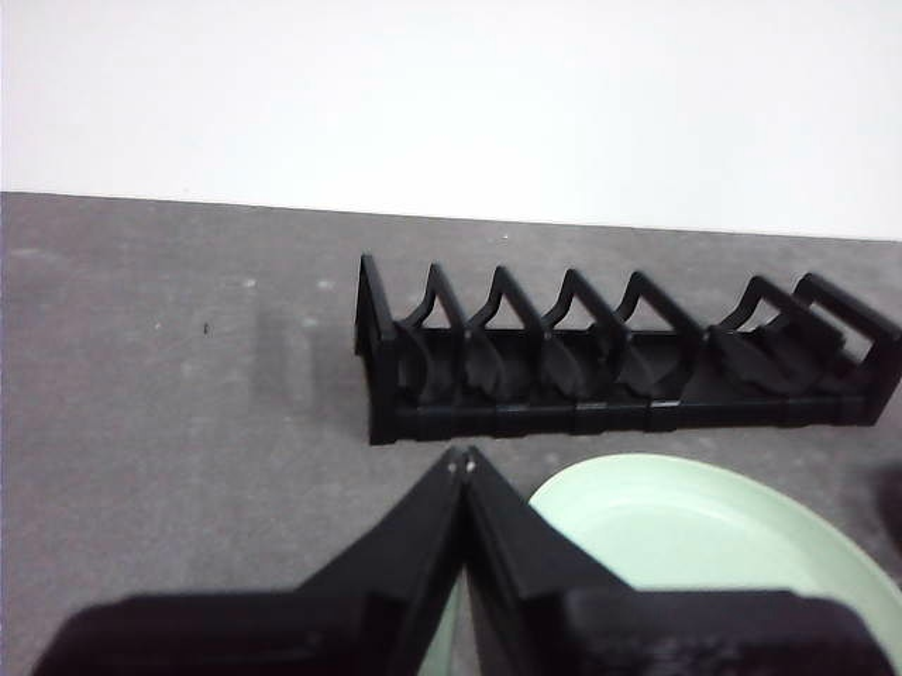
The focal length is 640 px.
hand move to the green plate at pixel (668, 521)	12.0 cm to the right, 15.9 cm down and 19.8 cm forward
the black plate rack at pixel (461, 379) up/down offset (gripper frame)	10.9 cm down
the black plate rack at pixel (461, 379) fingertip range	30.8 cm
